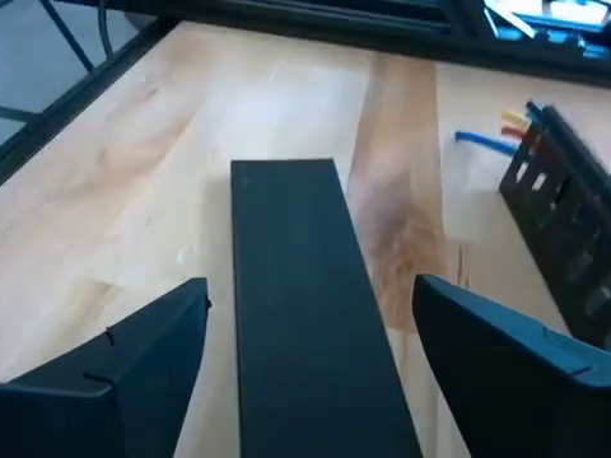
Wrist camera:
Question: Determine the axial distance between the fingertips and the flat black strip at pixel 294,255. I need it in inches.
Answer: around 1.5in

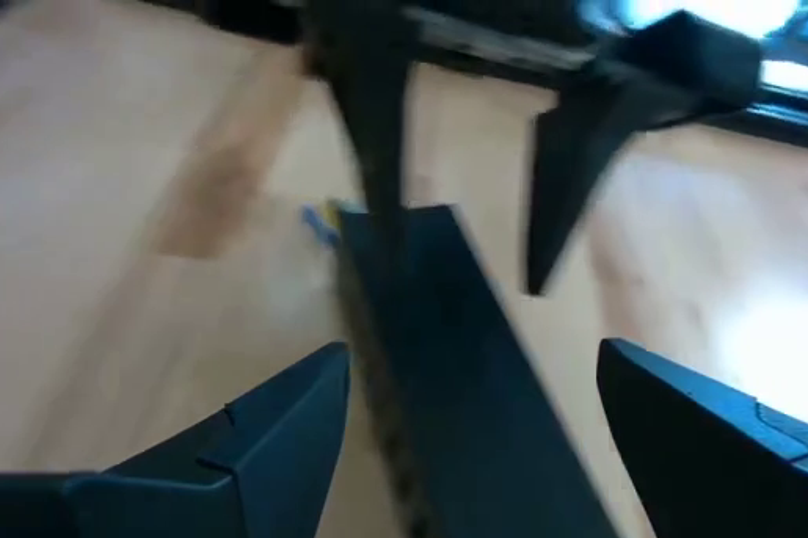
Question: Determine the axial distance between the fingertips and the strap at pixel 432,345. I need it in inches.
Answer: around 2.9in

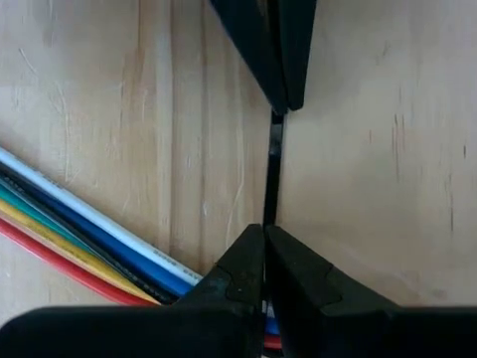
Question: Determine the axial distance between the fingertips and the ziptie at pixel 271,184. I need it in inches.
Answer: around 0.4in

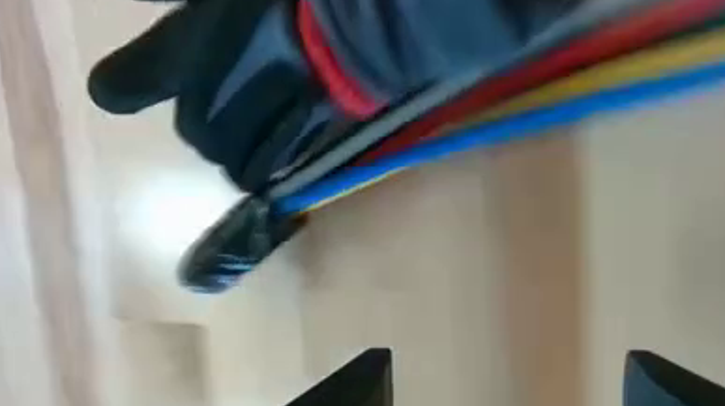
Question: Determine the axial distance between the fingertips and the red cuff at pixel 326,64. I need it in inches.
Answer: around 1.7in

